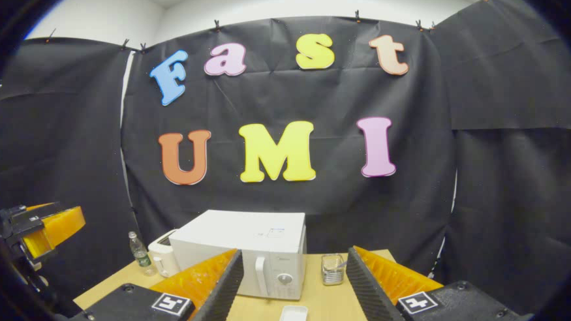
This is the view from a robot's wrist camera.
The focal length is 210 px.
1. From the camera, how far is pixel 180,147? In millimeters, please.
About 999 millimeters
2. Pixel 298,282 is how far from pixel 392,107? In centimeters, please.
About 90.2 centimeters
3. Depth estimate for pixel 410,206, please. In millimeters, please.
About 869 millimeters
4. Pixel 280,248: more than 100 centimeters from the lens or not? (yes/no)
No
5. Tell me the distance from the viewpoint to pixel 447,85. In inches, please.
About 30.5 inches
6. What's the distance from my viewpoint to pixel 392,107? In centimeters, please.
About 86.5 centimeters
